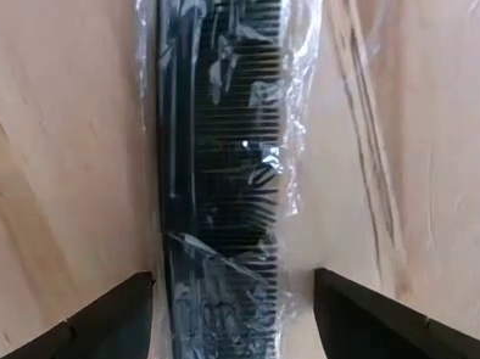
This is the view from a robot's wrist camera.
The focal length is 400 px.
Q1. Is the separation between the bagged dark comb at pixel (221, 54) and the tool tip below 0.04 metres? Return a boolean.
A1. False

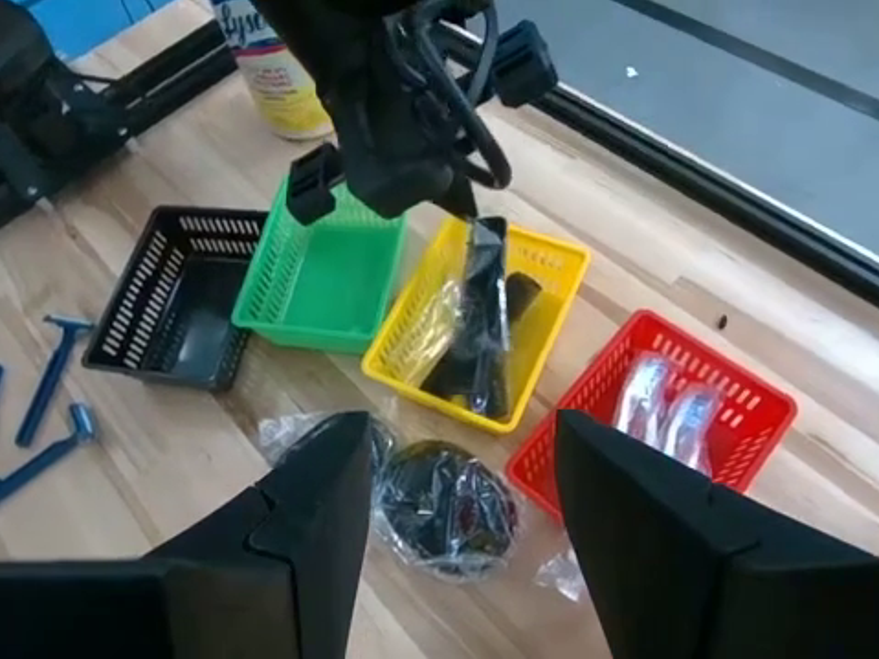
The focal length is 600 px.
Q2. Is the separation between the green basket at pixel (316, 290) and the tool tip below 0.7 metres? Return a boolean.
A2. True

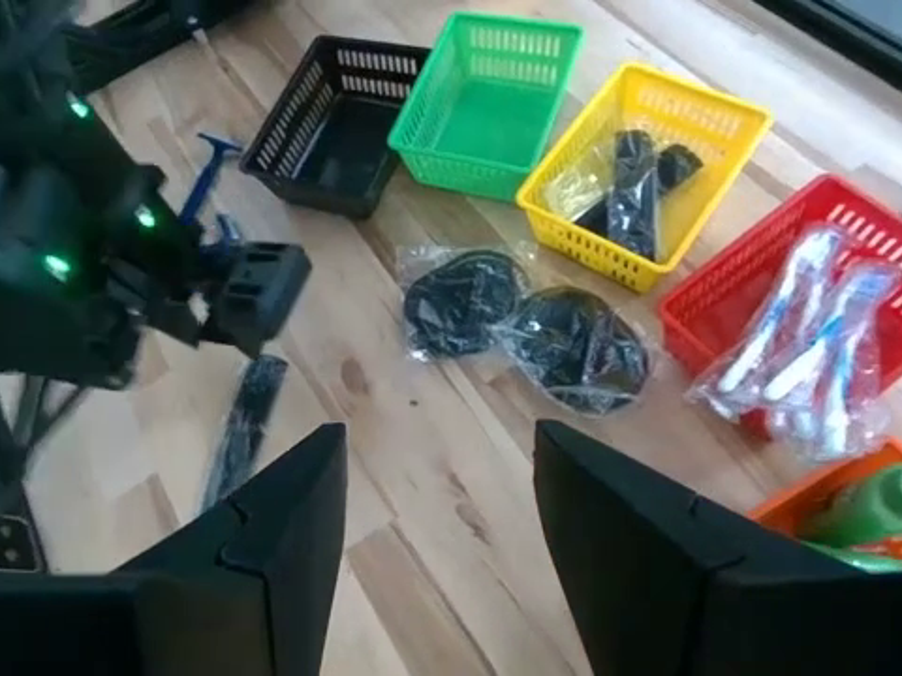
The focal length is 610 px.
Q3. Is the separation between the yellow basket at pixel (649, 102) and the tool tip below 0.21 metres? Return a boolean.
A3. False

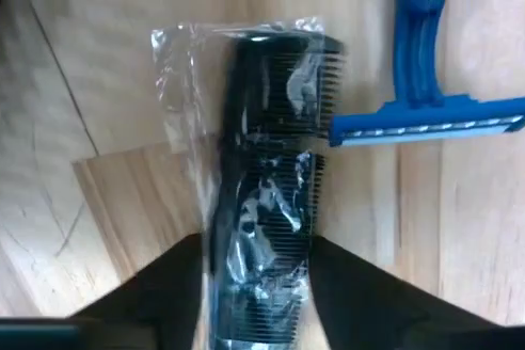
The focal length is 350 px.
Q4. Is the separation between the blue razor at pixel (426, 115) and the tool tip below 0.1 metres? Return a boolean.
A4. True

